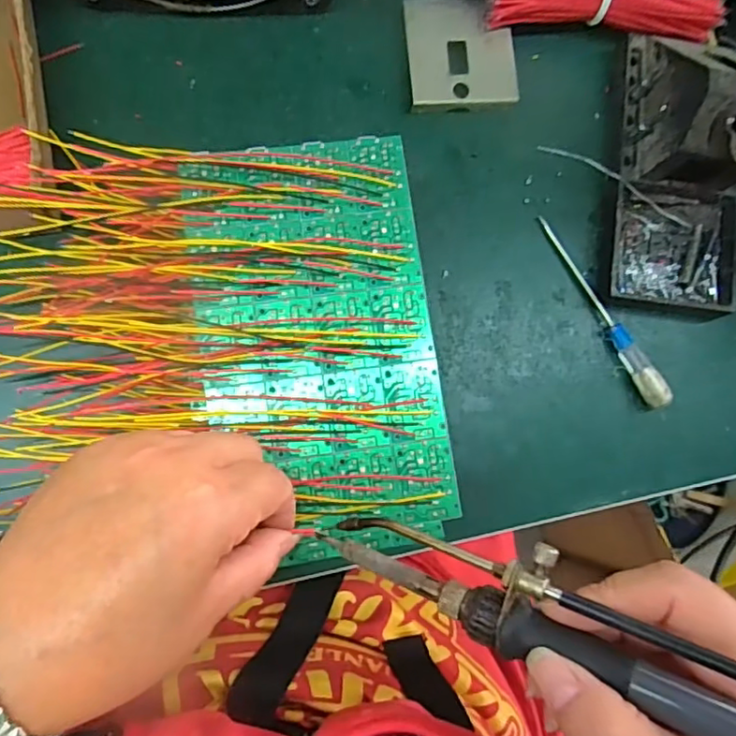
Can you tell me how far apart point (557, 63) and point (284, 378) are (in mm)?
269

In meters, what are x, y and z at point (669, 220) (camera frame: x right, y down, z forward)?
(0.177, -0.087, 0.364)

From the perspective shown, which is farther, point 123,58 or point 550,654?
point 123,58

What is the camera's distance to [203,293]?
25.5cm

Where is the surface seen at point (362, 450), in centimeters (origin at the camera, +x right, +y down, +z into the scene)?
(-0.3, 3.6, 25.6)

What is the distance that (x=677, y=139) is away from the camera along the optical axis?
323 mm

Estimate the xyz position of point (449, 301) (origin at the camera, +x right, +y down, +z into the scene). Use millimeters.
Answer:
(47, -38, 346)

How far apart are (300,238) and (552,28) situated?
0.764ft

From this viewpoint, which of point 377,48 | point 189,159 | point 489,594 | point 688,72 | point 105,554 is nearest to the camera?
point 105,554

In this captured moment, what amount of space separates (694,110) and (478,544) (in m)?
0.298

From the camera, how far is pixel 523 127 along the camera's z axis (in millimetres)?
366

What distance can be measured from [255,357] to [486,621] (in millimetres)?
137

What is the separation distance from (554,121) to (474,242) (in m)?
0.092

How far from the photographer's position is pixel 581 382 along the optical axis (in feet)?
1.150

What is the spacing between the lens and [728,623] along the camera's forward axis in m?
0.177

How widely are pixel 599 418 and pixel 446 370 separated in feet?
0.306

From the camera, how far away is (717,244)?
1.192 feet

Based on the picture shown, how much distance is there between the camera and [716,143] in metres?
0.317

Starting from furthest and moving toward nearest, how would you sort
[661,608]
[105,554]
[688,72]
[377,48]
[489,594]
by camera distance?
[377,48] → [688,72] → [489,594] → [661,608] → [105,554]

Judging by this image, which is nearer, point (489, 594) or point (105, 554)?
point (105, 554)

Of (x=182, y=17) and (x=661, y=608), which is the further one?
(x=182, y=17)

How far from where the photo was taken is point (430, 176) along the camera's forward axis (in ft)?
1.153

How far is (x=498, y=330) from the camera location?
348 millimetres
